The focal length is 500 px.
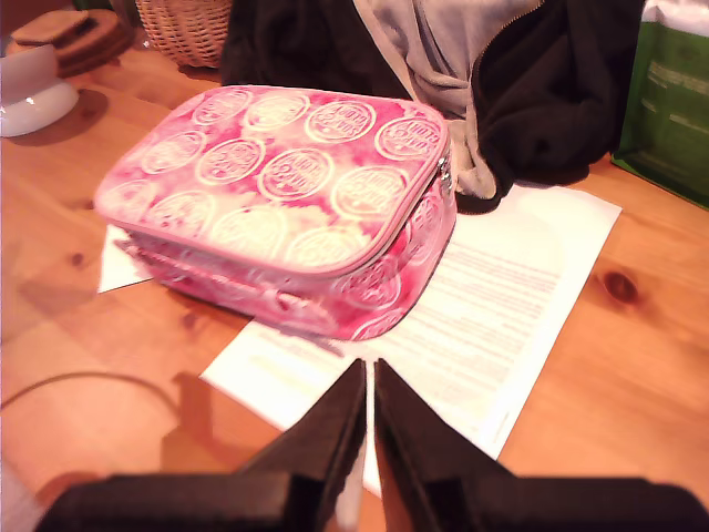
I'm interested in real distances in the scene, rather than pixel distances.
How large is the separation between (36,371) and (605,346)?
16.82 inches

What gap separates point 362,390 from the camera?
0.11 m

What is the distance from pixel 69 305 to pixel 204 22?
402mm

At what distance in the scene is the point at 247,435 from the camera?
336 millimetres

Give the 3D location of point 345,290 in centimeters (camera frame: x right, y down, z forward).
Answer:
(-1.1, 1.4, 31.9)

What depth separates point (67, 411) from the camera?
37.0 centimetres

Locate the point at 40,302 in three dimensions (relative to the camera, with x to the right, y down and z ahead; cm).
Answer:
(-28.9, 3.0, 45.3)

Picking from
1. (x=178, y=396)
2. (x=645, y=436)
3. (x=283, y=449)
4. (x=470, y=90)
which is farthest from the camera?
(x=470, y=90)

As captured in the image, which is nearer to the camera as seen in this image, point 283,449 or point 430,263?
point 283,449

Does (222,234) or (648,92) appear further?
(648,92)

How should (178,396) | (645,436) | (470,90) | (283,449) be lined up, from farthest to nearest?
(470,90)
(178,396)
(645,436)
(283,449)

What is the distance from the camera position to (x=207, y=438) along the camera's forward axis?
0.34 m

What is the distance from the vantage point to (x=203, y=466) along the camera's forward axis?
12.86 inches

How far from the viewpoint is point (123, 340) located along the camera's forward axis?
1.339 feet

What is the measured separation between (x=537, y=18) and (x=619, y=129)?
0.12 m

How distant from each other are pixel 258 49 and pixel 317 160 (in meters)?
0.25

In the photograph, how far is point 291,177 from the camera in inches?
14.07

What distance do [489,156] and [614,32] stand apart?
139mm

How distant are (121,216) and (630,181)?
41.8cm

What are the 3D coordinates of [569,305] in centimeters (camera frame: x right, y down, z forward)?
(15.0, 2.6, 36.2)

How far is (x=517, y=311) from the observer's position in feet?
1.20

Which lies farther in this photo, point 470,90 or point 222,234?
point 470,90

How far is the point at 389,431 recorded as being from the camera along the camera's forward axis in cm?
9.7
